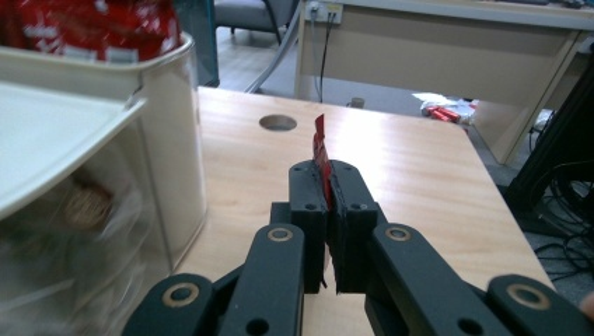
1. closer one? the spot at pixel (44,220) / the spot at pixel (420,174)
the spot at pixel (44,220)
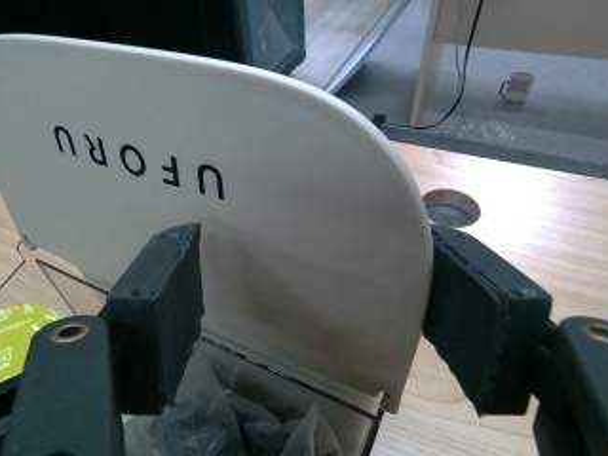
2. closer one? the spot at pixel (0,263) / the spot at pixel (139,160)
the spot at pixel (139,160)
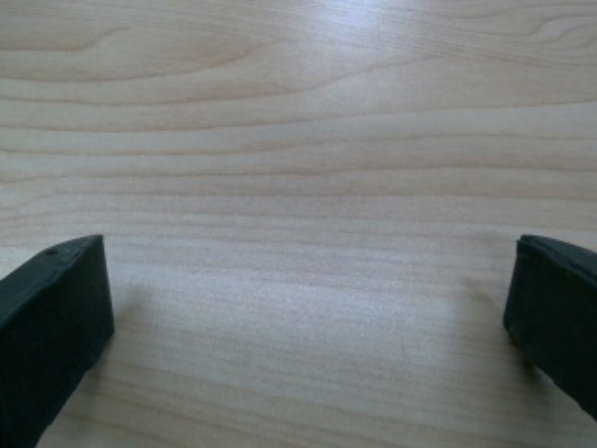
3. closer one? the spot at pixel (433,208) / the spot at pixel (446,409)
the spot at pixel (446,409)
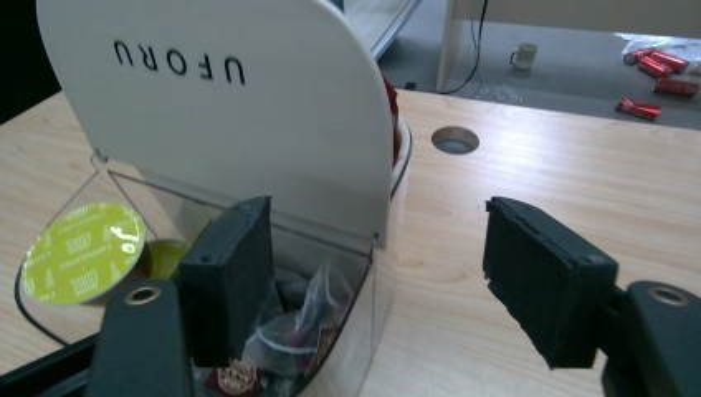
4. closer one? the spot at pixel (632,293) / the spot at pixel (143,37)
the spot at pixel (632,293)
